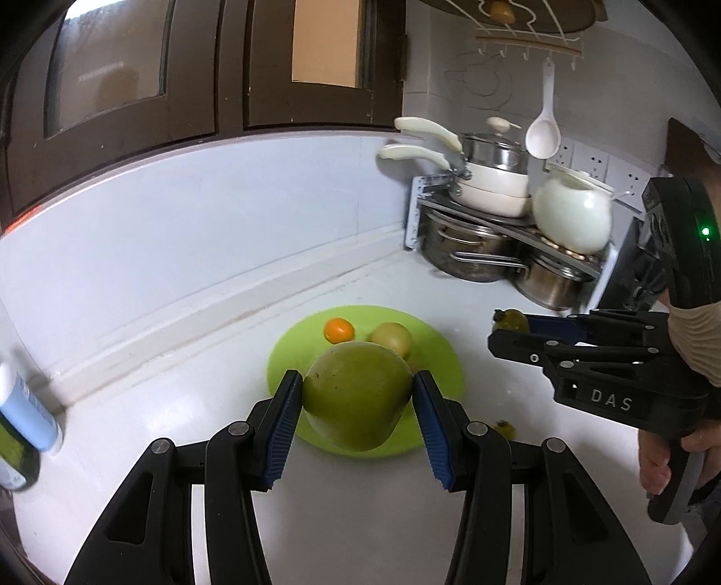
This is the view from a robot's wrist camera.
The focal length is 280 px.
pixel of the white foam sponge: white foam sponge not found
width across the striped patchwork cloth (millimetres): not in view
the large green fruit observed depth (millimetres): 97
